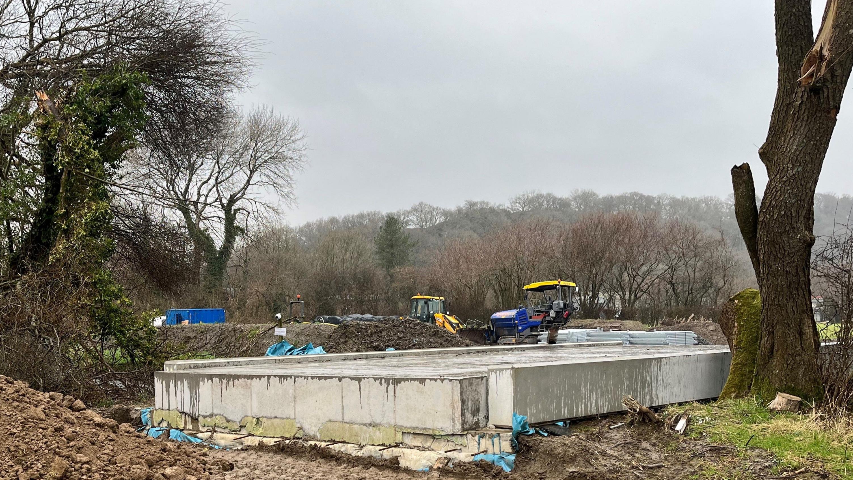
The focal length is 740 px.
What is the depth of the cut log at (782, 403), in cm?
653.5
